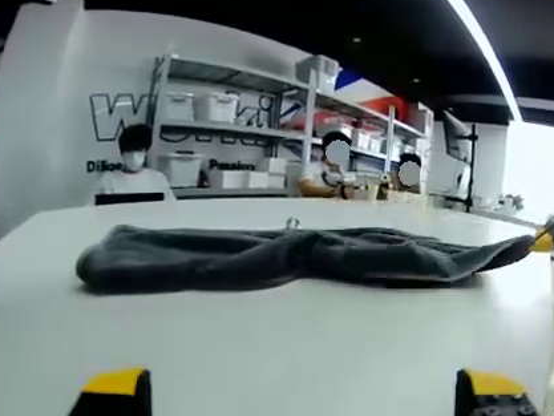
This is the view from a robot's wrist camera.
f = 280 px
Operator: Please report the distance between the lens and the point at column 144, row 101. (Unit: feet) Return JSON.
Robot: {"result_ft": 8}
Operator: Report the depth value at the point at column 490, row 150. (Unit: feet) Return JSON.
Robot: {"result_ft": 16}
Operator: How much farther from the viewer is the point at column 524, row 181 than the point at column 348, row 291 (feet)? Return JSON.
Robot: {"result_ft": 13}
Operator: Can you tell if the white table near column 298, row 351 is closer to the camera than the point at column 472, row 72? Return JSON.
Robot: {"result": true}
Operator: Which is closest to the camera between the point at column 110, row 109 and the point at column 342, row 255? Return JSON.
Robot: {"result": "point at column 342, row 255"}
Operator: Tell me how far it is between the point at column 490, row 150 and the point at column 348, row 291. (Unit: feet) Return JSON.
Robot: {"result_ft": 22}
